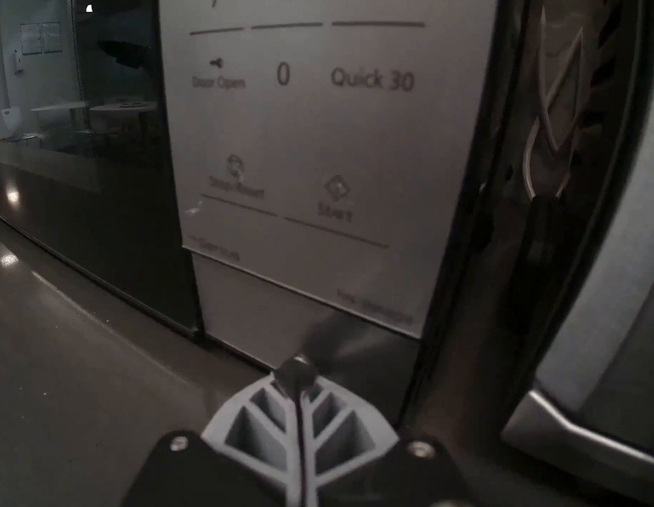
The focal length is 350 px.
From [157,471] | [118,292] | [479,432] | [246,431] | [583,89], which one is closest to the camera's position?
[157,471]

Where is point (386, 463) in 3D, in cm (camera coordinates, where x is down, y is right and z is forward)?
(4.4, 1.3, 6.7)

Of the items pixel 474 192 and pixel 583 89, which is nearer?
pixel 474 192

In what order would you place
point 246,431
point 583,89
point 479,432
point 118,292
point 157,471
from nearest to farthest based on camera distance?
1. point 157,471
2. point 246,431
3. point 479,432
4. point 118,292
5. point 583,89

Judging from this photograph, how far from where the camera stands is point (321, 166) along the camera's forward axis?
0.078 meters

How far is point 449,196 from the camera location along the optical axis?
6.8cm

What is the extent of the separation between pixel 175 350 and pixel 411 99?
0.443 feet

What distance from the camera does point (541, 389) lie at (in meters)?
0.080

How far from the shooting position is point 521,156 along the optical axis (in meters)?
0.373

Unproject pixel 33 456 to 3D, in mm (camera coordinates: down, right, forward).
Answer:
(67, -98, 89)

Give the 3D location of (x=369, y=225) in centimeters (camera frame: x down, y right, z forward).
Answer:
(-0.6, 1.0, 7.8)

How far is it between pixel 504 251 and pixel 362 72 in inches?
9.59

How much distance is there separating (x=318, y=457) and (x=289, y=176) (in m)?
0.067

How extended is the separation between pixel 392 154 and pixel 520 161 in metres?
0.371

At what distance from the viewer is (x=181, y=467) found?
0.062 meters

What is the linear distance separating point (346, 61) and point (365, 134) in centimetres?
1.4

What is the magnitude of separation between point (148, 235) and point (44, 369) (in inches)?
3.02

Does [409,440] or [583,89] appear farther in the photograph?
[583,89]

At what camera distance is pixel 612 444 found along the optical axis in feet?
0.216

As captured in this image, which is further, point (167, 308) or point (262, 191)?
point (167, 308)

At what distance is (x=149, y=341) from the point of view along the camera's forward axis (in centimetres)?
14.7

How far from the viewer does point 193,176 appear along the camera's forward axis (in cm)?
10.0

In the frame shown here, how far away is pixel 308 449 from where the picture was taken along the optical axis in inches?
2.98
